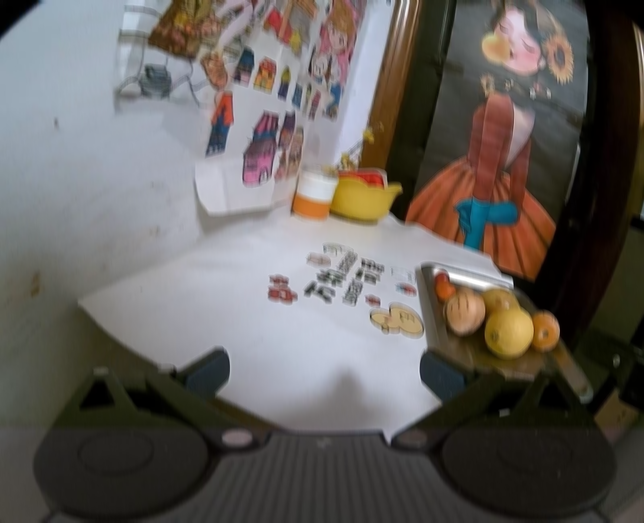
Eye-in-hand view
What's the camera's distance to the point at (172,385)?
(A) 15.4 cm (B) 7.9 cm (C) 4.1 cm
B
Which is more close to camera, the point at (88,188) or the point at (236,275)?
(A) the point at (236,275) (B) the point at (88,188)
B
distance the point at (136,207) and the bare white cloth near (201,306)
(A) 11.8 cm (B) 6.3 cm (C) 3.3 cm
A
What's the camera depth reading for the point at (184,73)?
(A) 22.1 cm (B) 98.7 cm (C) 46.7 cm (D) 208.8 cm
A
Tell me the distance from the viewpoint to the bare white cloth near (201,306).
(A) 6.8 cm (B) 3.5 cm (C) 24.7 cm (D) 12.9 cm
C
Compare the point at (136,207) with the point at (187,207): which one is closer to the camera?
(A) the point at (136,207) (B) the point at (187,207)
A
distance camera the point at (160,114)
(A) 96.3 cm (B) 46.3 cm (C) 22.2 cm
C
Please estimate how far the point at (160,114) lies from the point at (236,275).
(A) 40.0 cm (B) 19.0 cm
B
